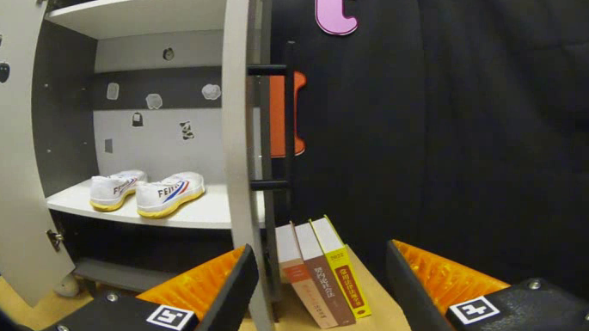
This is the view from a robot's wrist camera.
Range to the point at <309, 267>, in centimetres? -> 52 cm.
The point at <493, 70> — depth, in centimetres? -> Roughly 61 cm from the viewpoint.
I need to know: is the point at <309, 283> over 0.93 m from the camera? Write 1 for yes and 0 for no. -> 0
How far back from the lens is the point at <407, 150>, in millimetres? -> 887 mm or so.
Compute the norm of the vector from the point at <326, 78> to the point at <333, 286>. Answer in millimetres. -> Roughly 678 mm in a straight line.
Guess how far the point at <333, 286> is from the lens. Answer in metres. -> It's 0.55 m away.
